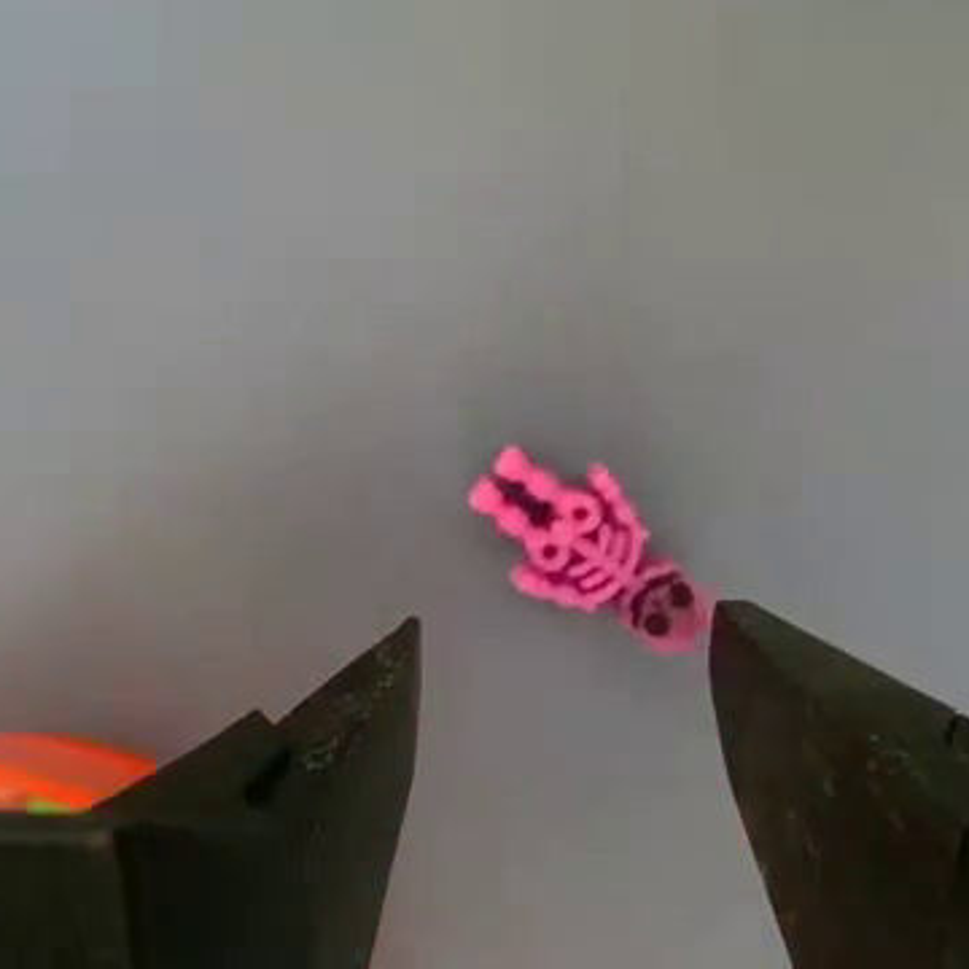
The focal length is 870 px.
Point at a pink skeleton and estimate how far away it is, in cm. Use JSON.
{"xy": [593, 566], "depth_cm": 11.3}
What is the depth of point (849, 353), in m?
0.121
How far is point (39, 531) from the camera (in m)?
0.123
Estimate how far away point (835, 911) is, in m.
0.075
